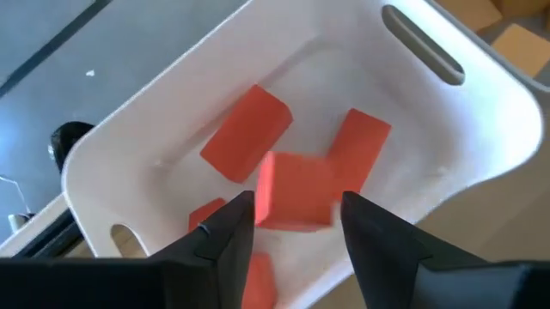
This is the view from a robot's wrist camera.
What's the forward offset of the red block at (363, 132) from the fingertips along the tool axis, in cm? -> 8 centimeters
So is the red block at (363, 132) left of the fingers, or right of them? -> right
